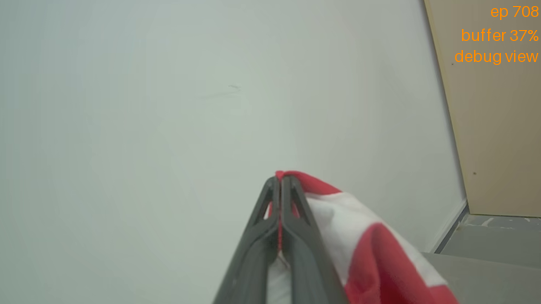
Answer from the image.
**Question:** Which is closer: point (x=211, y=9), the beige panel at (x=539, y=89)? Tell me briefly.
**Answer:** Point (x=211, y=9), by the look of it.

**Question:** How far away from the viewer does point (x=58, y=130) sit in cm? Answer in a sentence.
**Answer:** I'd estimate 42.1 centimeters.

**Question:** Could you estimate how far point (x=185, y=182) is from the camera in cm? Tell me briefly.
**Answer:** 52.6 centimeters.

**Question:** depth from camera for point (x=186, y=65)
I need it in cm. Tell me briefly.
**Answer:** Estimated at 54.8 centimeters.

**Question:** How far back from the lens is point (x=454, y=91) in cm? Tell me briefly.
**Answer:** Estimated at 109.4 centimeters.

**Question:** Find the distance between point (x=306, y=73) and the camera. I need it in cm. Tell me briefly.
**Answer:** Somewhere near 73.5 centimeters.

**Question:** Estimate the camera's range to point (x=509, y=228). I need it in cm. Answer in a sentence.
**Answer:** It's 102.7 centimeters away.

